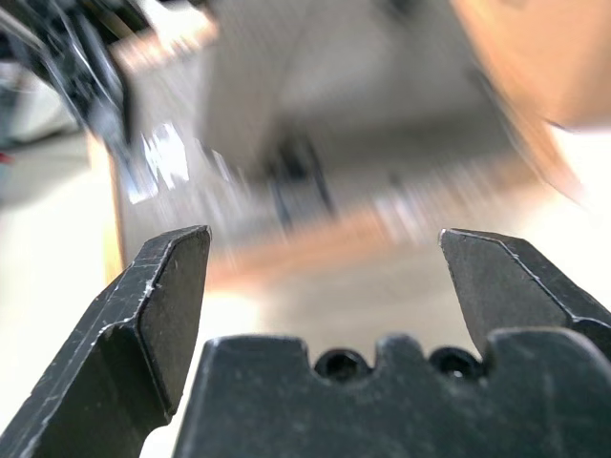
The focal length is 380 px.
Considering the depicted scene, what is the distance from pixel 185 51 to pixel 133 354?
13.7cm

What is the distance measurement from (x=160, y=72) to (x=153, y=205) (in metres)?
0.06

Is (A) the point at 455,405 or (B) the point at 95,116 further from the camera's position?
(B) the point at 95,116

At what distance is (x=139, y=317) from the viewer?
61mm

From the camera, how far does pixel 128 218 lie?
14.8cm

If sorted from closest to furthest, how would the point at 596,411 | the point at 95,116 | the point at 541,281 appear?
the point at 596,411 < the point at 541,281 < the point at 95,116

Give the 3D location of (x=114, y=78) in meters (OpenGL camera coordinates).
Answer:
(-0.075, 0.060, -0.150)

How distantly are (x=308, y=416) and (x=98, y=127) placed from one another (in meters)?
0.15

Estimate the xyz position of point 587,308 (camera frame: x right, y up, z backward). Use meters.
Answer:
(0.047, -0.013, -0.061)

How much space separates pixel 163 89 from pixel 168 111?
1.0cm

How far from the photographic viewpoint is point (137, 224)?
0.15 meters

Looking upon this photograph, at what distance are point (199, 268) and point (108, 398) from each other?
0.122 feet

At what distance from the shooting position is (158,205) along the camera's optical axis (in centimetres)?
14.7

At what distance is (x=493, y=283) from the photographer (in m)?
0.08

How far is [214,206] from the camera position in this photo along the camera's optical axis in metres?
0.14

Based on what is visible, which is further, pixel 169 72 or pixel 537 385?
pixel 169 72

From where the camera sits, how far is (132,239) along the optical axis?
146 mm

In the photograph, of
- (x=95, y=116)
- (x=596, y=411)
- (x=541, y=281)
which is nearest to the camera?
(x=596, y=411)

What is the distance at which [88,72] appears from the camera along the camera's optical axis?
0.498 ft

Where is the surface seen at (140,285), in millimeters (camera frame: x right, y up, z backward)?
(-28, -10, -66)

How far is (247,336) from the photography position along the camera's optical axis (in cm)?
5.6
